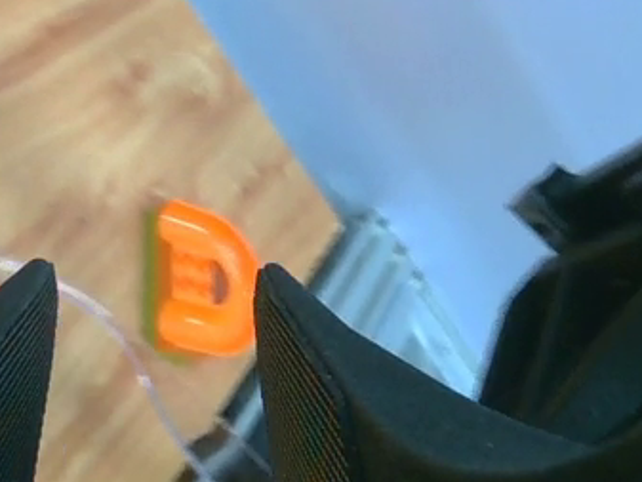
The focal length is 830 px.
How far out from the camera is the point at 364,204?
0.76 m

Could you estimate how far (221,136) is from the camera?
24.50 inches

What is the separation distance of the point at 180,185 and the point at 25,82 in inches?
5.20

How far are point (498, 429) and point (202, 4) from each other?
64.9 cm

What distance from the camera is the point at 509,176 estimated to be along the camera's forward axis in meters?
0.69

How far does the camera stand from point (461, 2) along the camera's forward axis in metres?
0.62

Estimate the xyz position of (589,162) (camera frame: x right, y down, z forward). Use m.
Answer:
(0.195, -0.060, 0.663)

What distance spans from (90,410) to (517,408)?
30.0 centimetres

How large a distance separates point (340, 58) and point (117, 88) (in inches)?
8.23

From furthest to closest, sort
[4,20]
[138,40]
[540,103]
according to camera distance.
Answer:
[540,103] > [138,40] > [4,20]

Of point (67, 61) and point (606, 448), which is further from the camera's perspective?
point (67, 61)

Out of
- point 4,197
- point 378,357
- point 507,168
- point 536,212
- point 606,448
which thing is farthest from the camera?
point 507,168

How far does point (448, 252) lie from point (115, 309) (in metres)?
0.36

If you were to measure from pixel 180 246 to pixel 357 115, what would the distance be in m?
0.25

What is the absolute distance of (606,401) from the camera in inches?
7.64

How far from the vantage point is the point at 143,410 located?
1.588 feet

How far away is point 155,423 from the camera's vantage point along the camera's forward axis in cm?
48.9

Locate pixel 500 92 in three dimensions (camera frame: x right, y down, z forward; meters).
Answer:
(0.131, -0.113, 0.654)

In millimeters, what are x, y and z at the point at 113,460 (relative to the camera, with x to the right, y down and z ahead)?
(-117, 123, 457)

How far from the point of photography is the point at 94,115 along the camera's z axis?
20.61 inches

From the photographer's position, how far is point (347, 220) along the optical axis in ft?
2.42

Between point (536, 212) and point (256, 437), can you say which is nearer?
point (536, 212)
